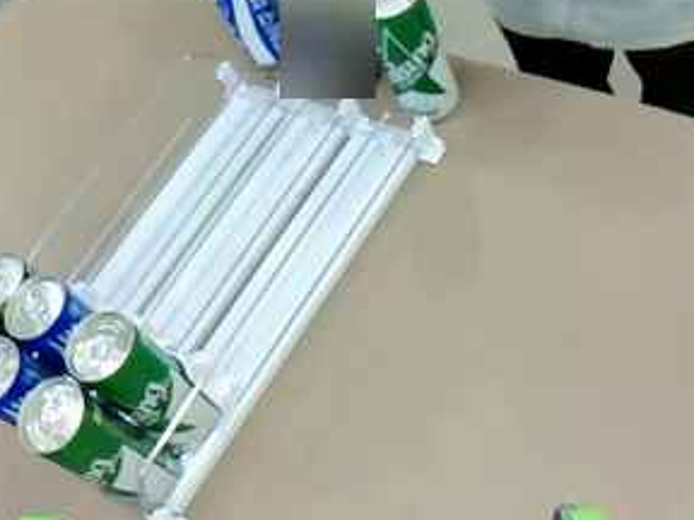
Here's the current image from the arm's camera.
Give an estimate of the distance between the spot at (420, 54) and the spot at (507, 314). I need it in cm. 21.3 centimeters
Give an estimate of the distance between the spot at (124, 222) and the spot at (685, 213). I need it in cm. 49.2 centimeters
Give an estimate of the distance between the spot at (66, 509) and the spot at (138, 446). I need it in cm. 14.0 centimeters
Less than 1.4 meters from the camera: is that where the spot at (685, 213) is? yes
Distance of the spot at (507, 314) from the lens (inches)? 24.5 inches
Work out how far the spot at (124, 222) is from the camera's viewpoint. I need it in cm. 79.9 centimeters
